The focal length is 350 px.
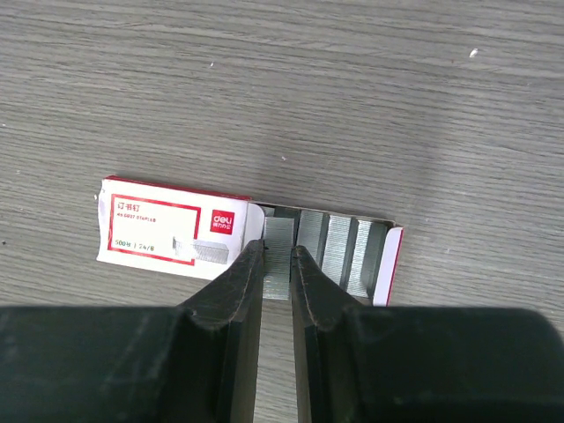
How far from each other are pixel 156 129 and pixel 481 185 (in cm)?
14.9

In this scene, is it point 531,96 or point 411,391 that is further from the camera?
point 531,96

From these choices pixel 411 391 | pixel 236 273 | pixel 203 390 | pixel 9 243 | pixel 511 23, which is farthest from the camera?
pixel 9 243

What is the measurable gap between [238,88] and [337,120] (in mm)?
47

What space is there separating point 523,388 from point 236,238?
0.437 feet

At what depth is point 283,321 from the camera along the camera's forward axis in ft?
0.546

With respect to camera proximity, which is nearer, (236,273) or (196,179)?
(236,273)

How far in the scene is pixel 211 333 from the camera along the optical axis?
43mm

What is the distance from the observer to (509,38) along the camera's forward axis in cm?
14.2

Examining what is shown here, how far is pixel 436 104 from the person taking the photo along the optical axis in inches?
5.81

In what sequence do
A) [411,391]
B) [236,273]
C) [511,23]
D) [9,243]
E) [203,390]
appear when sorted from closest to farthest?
[411,391]
[203,390]
[236,273]
[511,23]
[9,243]

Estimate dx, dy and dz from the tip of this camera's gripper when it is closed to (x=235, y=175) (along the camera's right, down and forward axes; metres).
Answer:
(-0.019, -0.034, 0.011)

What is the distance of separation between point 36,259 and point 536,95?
0.246 meters

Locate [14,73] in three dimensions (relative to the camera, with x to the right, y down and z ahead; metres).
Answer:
(-0.130, -0.066, 0.165)

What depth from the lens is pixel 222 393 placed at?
0.205ft

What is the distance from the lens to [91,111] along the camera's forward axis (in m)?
0.163

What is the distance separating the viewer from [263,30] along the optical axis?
15.1 cm

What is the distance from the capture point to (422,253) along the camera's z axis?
0.511 ft

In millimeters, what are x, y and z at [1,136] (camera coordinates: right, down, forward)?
(-140, -37, 169)

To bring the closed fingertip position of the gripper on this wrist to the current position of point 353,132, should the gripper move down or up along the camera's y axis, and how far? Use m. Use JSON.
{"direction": "up", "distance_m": 0.053}

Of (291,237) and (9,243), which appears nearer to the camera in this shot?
(291,237)

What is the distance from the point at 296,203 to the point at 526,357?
0.129 meters

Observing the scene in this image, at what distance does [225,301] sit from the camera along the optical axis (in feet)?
0.278

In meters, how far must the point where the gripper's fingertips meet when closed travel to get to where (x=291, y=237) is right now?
0.010

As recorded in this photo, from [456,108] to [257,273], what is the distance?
0.363ft

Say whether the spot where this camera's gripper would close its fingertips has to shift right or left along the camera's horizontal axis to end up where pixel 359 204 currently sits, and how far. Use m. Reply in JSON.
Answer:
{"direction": "right", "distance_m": 0.037}

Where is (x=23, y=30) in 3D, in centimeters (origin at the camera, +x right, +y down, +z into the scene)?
(-12.3, -8.6, 16.2)
